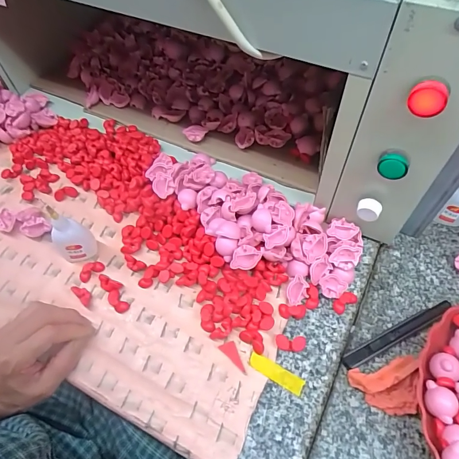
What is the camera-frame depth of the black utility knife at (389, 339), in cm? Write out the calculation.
Opposite edges: (343, 364), (450, 304)
Physical span across the view ≈ 13.7 cm
Span in pixels = √((450 - 343)² + (364 - 304)²) = 123 px
Focal length ≈ 360 px
Depth = focal length · physical span / span in pixels = 360 · 13.7 / 123 = 40.1 cm
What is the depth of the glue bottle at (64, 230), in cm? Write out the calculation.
Opposite edges: (38, 200), (96, 240)
Physical span across the view ≈ 8.4 cm
Span in pixels = √((96 - 38)² + (240 - 200)²) = 70 px
Depth = focal length · physical span / span in pixels = 360 · 8.4 / 70 = 43.2 cm
